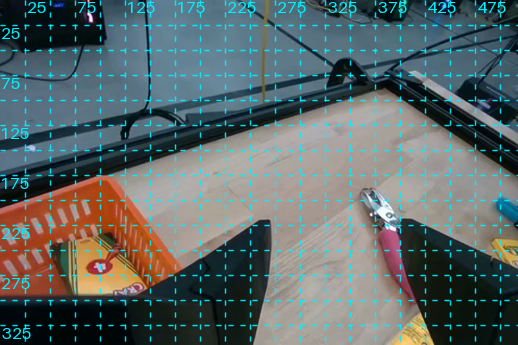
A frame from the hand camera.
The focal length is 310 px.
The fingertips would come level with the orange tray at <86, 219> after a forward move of 10.1 cm.
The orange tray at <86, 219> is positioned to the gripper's left.
